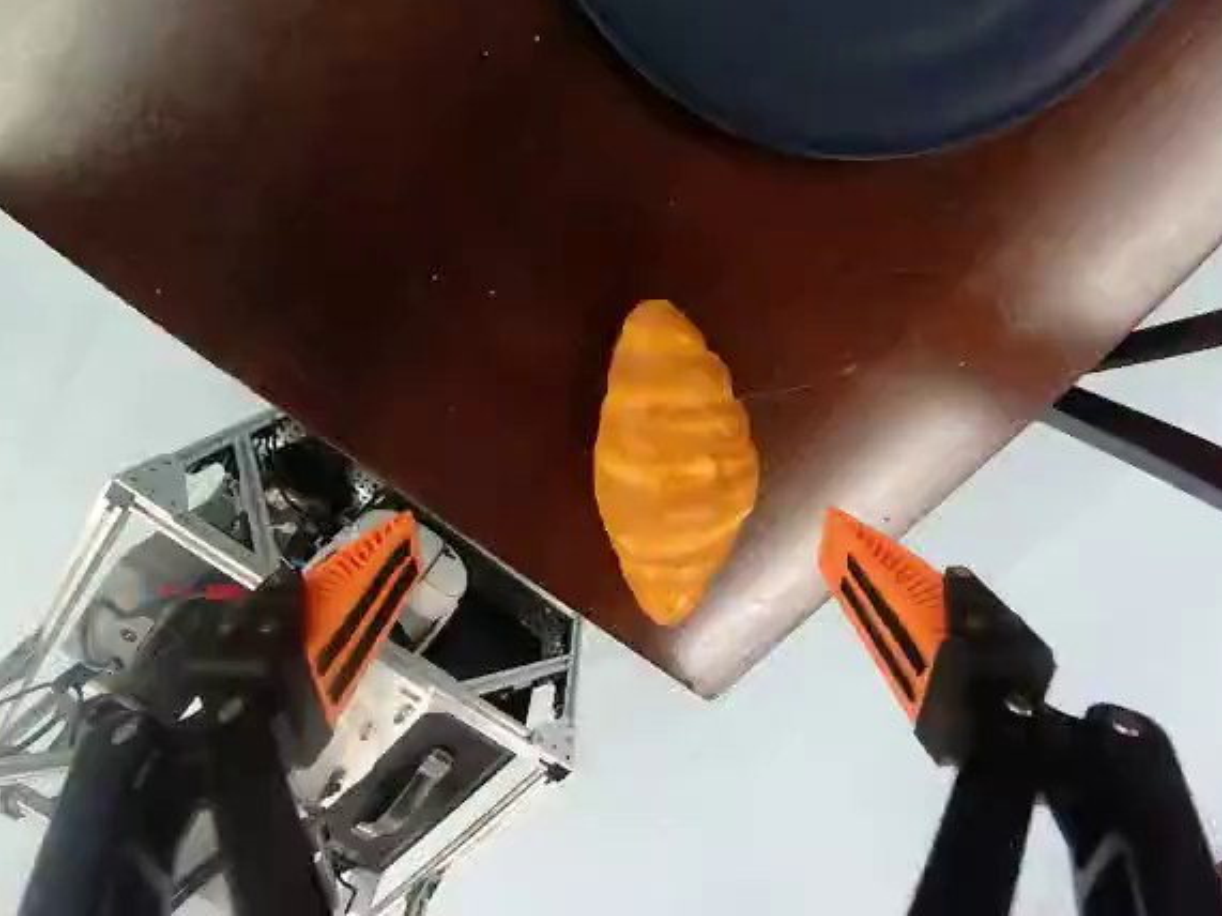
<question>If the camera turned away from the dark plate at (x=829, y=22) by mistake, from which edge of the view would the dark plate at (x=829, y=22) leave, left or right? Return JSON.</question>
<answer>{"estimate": "right"}</answer>
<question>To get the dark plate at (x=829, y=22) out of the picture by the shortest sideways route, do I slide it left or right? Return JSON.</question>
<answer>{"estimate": "right"}</answer>
